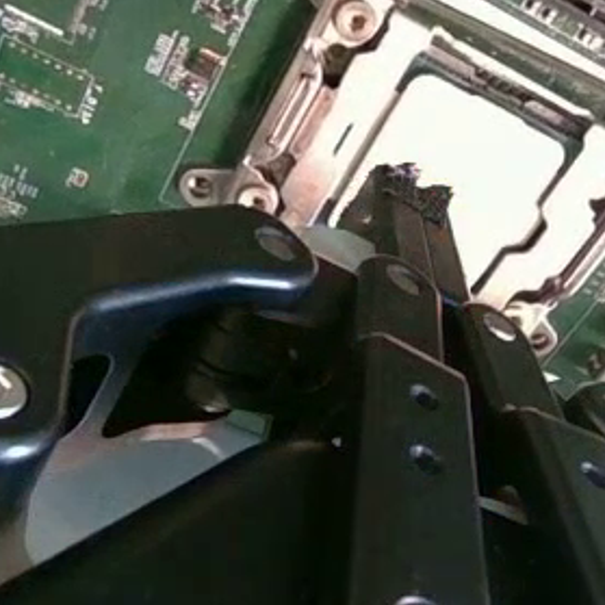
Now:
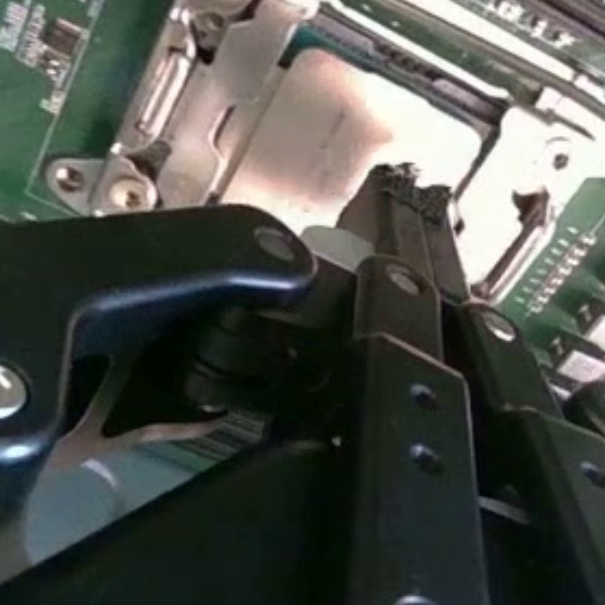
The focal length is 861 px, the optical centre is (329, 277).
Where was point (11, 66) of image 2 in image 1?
[156, 88]
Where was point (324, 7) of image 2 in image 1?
[436, 40]
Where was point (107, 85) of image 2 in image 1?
[239, 105]
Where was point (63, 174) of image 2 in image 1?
[193, 182]
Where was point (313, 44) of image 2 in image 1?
[425, 71]
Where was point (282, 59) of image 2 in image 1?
[399, 84]
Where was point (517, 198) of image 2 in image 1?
[592, 202]
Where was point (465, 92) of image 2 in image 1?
[552, 111]
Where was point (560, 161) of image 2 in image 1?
out of view
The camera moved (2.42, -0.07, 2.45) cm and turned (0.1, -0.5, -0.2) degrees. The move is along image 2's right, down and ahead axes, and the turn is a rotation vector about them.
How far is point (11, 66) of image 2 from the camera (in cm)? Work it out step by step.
In image 1: (156, 88)
Lens distortion: small
Without the rotation = (156, 88) rotated by (-0.1, 0.5, 0.2) degrees = (165, 89)
Disparity in x = 165 − 11 = 154 px
Pixels from centre = 165 − 329 = -164 px
Depth = (focal length × move right − pixels from centre × move ahead) ÷ disparity = (861 × 2.42 − (-164) × 2.45) ÷ 154 = (2083.62 − (-401.8)) ÷ 154 = 2485.42 ÷ 154 = 16.1 cm
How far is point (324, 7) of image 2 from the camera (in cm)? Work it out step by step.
In image 1: (436, 40)
Lens distortion: small
Without the rotation = (436, 40) rotated by (-0.1, 0.5, 0.2) degrees = (444, 42)
Disparity in x = 444 − 324 = 120 px
Pixels from centre = 444 − 329 = 115 px
Depth = (focal length × move right − pixels from centre × move ahead) ÷ disparity = (861 × 2.42 − 115 × 2.45) ÷ 120 = (2083.62 − 281.75) ÷ 120 = 1801.87 ÷ 120 = 15.0 cm
